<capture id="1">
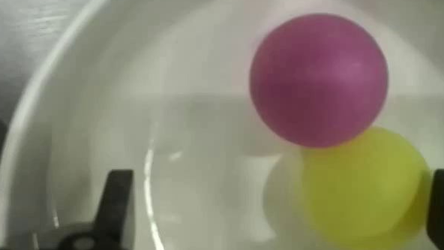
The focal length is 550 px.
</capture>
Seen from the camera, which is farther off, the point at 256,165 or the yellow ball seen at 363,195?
The more distant is the point at 256,165.
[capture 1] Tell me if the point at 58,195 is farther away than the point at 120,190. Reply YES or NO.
YES
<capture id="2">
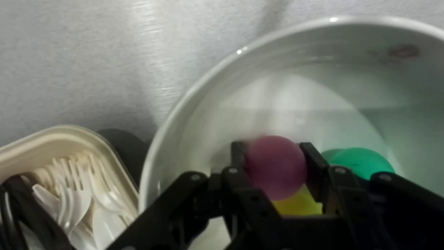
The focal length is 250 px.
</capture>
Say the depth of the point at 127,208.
7.0 inches from the camera.
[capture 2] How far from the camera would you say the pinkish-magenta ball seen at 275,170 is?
5.6 inches from the camera.
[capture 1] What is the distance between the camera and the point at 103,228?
Maybe 4.8 inches.
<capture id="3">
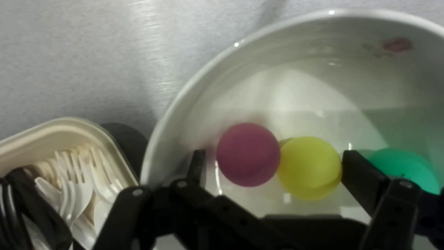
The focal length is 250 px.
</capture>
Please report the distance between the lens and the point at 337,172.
That's 5.9 inches.
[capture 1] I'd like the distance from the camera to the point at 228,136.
Roughly 7.4 inches.
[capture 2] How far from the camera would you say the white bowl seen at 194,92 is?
It's about 5.5 inches away.
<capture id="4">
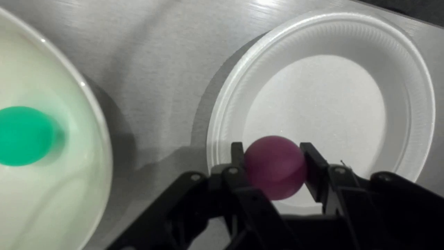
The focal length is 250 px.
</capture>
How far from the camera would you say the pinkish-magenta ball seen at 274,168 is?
Roughly 5.5 inches.
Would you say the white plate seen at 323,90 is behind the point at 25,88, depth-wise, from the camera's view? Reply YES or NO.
YES
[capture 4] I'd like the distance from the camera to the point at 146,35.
7.8 inches or so.
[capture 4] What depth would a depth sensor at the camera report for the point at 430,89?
9.4 inches from the camera.
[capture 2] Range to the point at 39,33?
Around 6.5 inches.
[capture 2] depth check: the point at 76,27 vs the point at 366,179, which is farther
The point at 76,27 is further away.
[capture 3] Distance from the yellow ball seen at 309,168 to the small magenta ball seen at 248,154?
Just about 1.4 inches.
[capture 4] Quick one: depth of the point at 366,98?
Maybe 9.9 inches.
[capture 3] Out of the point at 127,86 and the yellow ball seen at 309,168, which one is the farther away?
The point at 127,86, it's more distant.
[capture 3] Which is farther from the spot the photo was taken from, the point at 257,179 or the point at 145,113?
The point at 145,113 is further.
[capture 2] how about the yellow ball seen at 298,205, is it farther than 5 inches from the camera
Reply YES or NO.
YES
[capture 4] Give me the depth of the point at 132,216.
The depth is 8.9 inches.
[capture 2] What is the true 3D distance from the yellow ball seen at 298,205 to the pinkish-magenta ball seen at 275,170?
Roughly 1.1 inches.
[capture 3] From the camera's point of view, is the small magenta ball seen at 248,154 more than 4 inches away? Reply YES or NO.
YES
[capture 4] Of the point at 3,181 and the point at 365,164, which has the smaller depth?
I'd say the point at 3,181.
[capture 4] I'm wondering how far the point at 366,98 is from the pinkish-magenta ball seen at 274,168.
Just about 6.5 inches.
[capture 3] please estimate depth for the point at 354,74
Maybe 6.0 inches.
